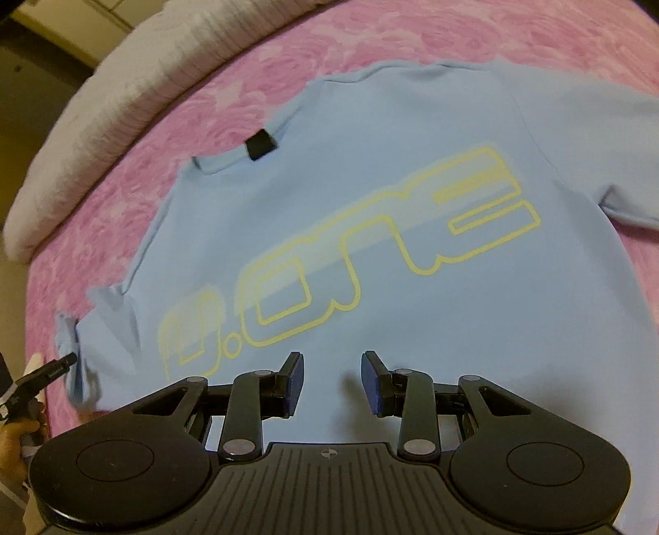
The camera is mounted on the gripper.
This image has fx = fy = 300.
far object pixel <87, 187> vs pixel <226, 208>:
pixel <87, 187>
3D dist pixel <250, 86> to pixel <166, 181>:
172 millimeters
3D dist pixel <306, 97> to pixel <87, 187>:
518 millimeters
pixel <431, 152> → pixel <226, 208> length:
207 millimeters
pixel <431, 152> distance from lens:
227 millimeters
pixel <250, 86> z-depth:
341 millimeters
pixel <358, 292> or pixel <306, 97> in front:
pixel <358, 292>
pixel <166, 181> range from camera:
368 millimeters
